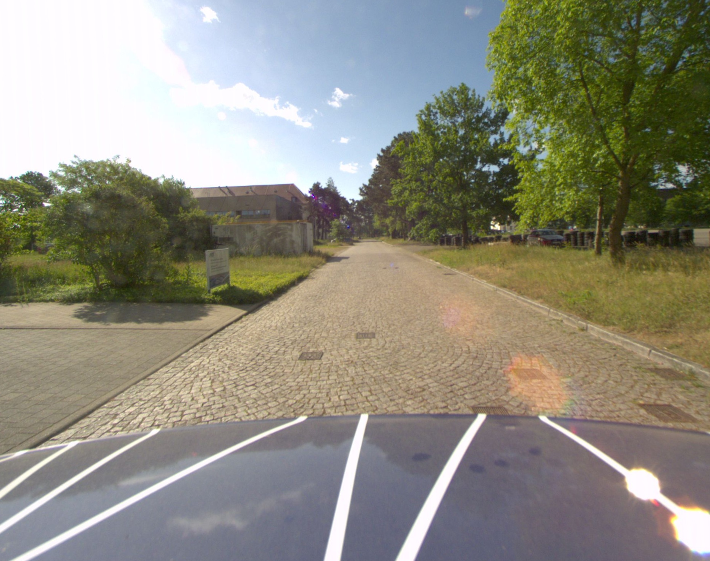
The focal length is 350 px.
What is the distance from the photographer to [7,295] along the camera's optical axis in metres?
9.80

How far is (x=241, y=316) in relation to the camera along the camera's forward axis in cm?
788

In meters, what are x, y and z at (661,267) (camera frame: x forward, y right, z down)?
(7.66, 6.94, -0.31)

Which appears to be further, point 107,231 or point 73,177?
point 73,177

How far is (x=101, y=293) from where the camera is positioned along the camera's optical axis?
10014 millimetres

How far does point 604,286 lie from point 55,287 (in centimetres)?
1496

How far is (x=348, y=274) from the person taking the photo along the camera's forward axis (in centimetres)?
1530

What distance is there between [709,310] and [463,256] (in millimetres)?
12186

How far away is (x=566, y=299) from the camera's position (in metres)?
7.11

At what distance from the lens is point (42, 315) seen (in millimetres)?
7921

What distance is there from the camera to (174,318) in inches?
306

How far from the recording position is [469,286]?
10.9m

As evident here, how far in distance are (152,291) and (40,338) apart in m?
4.00

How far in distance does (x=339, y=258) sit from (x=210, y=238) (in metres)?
9.01

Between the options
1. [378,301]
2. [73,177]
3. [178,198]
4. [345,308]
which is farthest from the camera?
[178,198]

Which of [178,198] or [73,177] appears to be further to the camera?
[178,198]

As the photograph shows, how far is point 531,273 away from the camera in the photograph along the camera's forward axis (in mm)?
10097

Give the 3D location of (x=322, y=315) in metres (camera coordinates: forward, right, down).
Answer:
(7.81, -0.69, 0.72)

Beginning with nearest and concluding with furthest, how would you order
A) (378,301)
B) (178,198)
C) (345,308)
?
1. (345,308)
2. (378,301)
3. (178,198)

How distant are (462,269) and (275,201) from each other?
58661 mm

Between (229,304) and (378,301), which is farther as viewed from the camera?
(378,301)

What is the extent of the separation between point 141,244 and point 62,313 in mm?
2572

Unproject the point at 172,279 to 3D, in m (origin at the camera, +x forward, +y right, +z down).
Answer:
(12.79, -6.55, -0.09)
